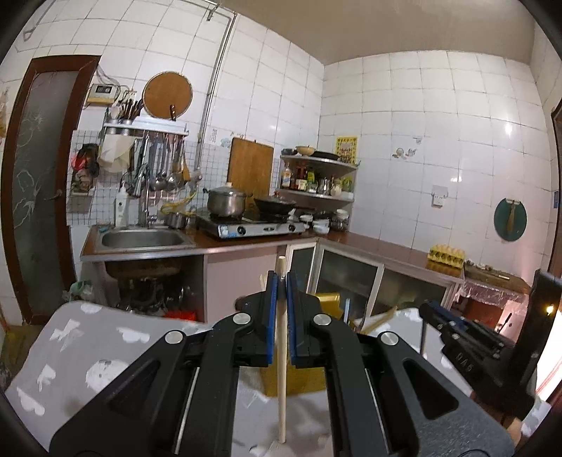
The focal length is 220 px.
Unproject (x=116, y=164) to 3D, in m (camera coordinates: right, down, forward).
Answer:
(-0.949, -0.341, 0.949)

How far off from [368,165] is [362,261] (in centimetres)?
101.3

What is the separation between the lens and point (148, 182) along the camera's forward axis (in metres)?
1.138

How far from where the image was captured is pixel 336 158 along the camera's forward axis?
6.366 feet

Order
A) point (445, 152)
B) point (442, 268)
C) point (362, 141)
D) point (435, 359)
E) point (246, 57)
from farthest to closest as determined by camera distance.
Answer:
1. point (362, 141)
2. point (246, 57)
3. point (445, 152)
4. point (442, 268)
5. point (435, 359)

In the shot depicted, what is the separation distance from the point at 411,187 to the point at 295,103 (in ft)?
4.595

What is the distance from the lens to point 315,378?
289mm

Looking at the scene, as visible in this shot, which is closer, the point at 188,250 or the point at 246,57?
the point at 188,250

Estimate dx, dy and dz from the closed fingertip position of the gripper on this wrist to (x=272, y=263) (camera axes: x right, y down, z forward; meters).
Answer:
(-0.060, 0.229, 1.325)

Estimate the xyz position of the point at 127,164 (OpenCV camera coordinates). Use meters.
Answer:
(-0.918, -0.358, 1.029)

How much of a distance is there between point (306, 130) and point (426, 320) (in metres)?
2.288

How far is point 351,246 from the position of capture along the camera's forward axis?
4.881 ft

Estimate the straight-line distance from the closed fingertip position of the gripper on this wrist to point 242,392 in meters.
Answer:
0.296

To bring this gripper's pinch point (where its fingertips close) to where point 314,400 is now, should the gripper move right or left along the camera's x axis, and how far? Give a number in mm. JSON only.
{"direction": "right", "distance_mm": 57}

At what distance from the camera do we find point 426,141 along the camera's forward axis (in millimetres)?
1481

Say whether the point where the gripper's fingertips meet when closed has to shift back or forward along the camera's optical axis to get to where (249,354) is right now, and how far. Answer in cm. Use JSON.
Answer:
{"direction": "back", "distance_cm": 6.9}

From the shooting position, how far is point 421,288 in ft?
3.684

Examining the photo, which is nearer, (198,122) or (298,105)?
(198,122)

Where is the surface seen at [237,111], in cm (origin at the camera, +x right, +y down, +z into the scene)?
(-35.1, -91.5, 158.5)

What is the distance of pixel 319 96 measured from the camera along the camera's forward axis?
7.251 feet

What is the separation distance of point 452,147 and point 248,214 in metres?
1.789

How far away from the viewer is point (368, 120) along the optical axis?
1.870m

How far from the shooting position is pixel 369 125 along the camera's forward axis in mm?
1865

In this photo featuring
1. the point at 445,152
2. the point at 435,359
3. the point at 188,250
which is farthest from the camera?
the point at 445,152

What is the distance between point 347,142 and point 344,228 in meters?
0.888

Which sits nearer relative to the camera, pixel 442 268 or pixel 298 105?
pixel 442 268

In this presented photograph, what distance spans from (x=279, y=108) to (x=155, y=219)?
4.851ft
